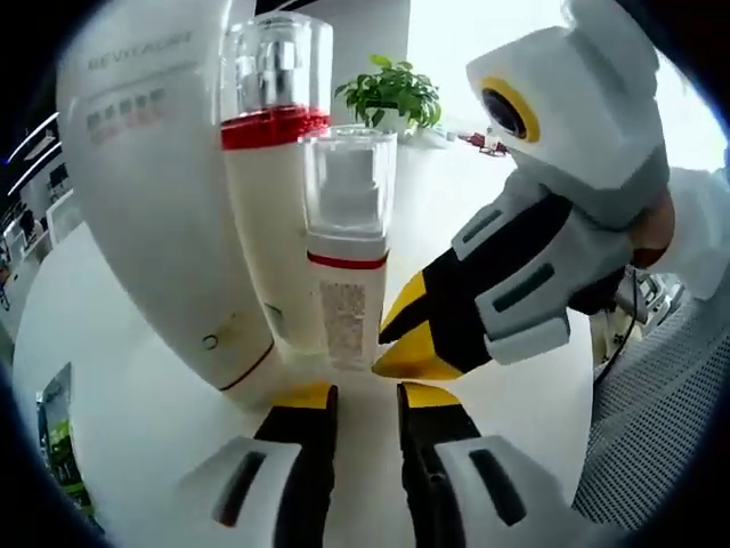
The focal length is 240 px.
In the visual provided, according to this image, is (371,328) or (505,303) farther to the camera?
(371,328)

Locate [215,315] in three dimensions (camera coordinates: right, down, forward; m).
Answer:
(-0.055, 0.014, 0.072)

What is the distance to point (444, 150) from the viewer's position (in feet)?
2.43

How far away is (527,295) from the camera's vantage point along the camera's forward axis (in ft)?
0.23

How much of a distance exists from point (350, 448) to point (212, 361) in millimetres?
76

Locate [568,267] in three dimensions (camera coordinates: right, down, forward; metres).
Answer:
(0.066, -0.002, 0.060)

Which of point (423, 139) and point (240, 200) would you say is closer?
point (240, 200)

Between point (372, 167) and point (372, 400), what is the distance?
113mm

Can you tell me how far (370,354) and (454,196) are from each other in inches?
12.65

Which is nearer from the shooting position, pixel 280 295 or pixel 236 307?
pixel 236 307

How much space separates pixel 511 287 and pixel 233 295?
0.10m

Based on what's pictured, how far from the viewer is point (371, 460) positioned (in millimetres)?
92

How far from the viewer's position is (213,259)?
0.07 meters

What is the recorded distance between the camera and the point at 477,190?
0.40 metres

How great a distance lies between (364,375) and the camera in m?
0.13

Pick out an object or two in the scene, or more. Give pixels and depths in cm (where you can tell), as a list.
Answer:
- large white tube [154, 194]
- taller bottle [275, 172]: 6.8 cm
- small bottle [345, 257]: 7.9 cm
- white table [137, 424]

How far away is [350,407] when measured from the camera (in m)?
0.11

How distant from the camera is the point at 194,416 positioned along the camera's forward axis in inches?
3.69
